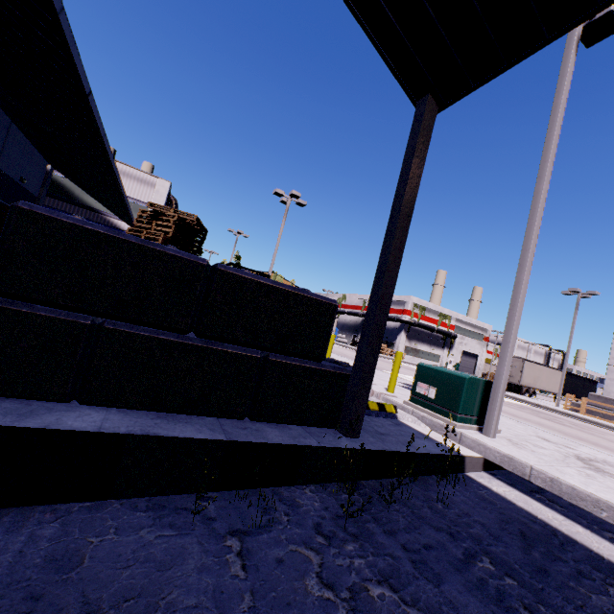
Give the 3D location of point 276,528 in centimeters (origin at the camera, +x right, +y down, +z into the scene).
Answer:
(-30, 219, 304)

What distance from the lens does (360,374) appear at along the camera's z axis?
184 inches

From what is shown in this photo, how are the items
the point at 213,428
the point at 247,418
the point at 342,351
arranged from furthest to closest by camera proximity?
the point at 342,351
the point at 247,418
the point at 213,428

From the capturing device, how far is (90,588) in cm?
210

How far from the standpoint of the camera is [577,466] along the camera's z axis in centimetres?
552

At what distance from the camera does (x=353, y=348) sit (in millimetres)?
44062

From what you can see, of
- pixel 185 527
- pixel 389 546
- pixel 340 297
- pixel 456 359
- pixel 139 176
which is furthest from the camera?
pixel 340 297

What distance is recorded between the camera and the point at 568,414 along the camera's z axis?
21.0 metres

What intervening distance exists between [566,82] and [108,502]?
10.6 metres

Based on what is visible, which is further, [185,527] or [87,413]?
[87,413]

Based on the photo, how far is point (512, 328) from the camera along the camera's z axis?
245 inches

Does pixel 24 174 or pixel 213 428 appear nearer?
pixel 213 428

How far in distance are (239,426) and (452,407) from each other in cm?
469

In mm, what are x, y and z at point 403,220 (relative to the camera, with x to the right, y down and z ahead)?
(1525, -1373, 4855)

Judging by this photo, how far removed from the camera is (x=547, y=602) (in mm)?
2758

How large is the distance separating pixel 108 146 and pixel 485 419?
43.9ft

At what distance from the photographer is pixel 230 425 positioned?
391 centimetres

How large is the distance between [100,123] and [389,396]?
36.3 ft

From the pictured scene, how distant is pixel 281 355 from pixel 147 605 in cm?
279

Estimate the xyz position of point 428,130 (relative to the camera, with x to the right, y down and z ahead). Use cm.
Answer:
(197, -286, 498)

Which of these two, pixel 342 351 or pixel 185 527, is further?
pixel 342 351

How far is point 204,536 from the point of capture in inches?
108

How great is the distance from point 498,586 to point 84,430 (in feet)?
13.5
